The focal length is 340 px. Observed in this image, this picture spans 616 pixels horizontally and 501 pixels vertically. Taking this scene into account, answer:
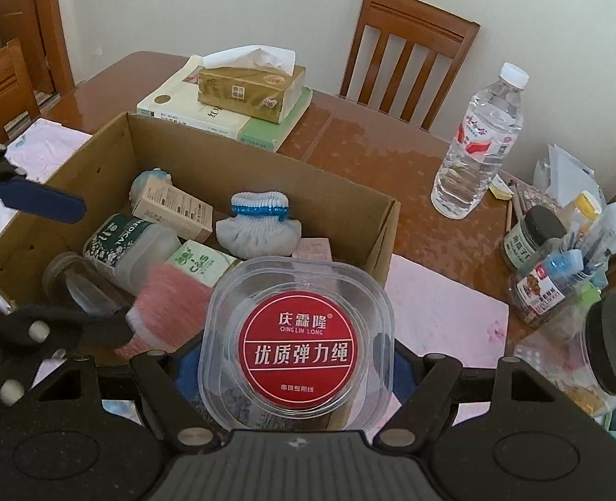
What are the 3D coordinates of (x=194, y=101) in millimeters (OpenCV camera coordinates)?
(-167, -224, 457)

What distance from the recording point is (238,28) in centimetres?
112.8

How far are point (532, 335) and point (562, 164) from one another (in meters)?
0.88

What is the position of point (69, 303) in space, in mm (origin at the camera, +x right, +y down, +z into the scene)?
(-211, 46, 247)

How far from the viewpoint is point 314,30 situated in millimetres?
1052

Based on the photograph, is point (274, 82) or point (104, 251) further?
point (274, 82)

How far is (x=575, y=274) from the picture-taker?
28.5cm

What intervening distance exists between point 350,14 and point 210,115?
2.805 ft

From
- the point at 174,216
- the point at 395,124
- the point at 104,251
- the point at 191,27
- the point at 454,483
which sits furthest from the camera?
the point at 191,27

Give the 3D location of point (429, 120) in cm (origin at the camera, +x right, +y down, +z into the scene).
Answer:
(42.3, -45.2, 107.8)

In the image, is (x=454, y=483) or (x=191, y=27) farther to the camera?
(x=191, y=27)

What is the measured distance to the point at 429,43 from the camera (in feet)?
2.98

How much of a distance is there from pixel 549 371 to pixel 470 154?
0.25 m

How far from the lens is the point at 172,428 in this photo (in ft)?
0.18

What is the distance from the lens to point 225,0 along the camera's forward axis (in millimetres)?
1043

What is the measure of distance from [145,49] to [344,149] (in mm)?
1458

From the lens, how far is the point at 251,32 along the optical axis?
1.13 metres

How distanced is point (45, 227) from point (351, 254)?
0.30m

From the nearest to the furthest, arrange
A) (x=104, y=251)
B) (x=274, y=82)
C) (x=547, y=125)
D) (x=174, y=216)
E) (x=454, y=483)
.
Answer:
(x=454, y=483)
(x=104, y=251)
(x=174, y=216)
(x=274, y=82)
(x=547, y=125)

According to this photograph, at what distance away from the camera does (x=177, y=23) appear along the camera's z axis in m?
1.17

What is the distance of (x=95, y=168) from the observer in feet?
0.93

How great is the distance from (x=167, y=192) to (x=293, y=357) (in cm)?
25.7

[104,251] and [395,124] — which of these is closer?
[104,251]
